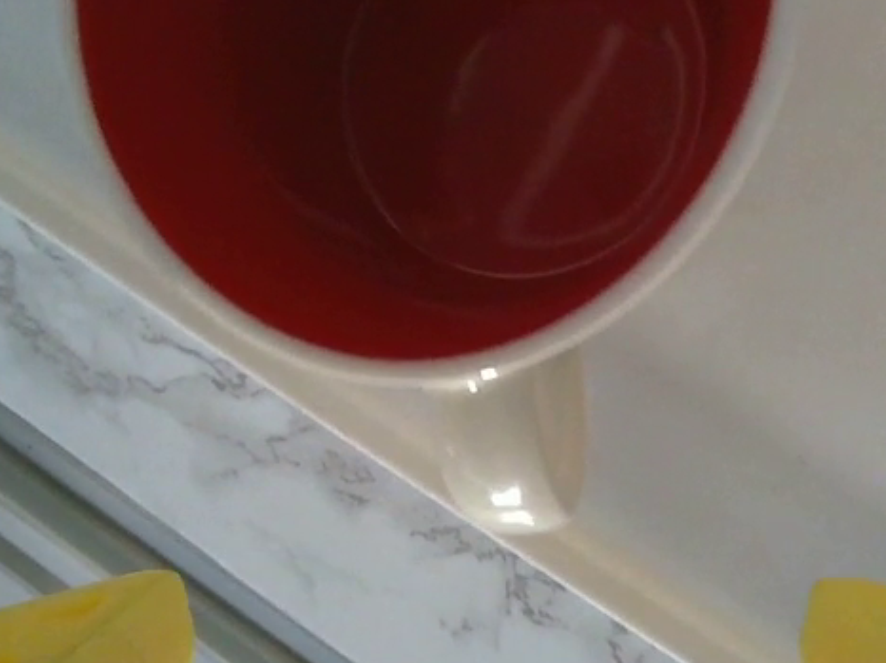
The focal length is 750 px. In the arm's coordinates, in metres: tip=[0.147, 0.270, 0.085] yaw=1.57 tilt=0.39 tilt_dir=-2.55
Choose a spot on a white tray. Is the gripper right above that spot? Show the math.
White tray: pixel (858, 394)
Spot straight below the gripper: (570, 461)
Offset right in the picture ≈ 0.057 m
Offset up in the picture ≈ 0.016 m
Picture right, in the arm's axes = (cos(yaw), sin(yaw)) = (cos(1.57), sin(1.57)) = (0.001, 1.000)
Picture up, in the arm's axes = (-sin(yaw), cos(yaw)) = (-1.000, 0.001)
Move = offset right * picture right + offset up * picture up = 0.057 * (0.001, 1.000) + 0.016 * (-1.000, 0.001) = (-0.016, 0.057) m
New position = tip + move = (0.147, 0.270) + (-0.016, 0.057) = (0.131, 0.327) m
Length of the move = sqrt((-0.016)^2 + 0.057^2) = 0.059 m
Lined up (within 0.02 m)? 0.059 >= 0.02, so no
